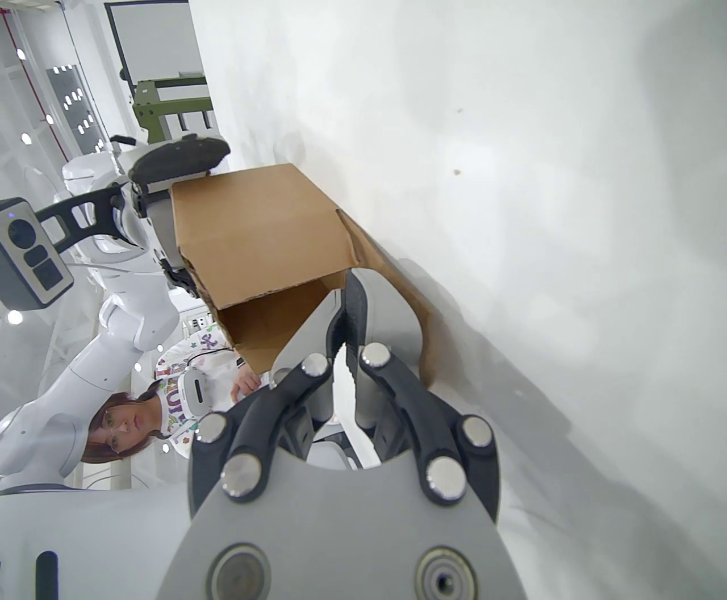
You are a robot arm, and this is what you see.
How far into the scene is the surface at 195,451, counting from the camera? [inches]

2.5 inches

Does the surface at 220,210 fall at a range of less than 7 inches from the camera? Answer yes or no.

yes

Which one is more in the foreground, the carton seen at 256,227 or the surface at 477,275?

the surface at 477,275

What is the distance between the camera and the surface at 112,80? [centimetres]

440.8 centimetres

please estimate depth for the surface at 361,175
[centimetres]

11.0 centimetres

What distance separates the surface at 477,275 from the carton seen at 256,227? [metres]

0.104 metres

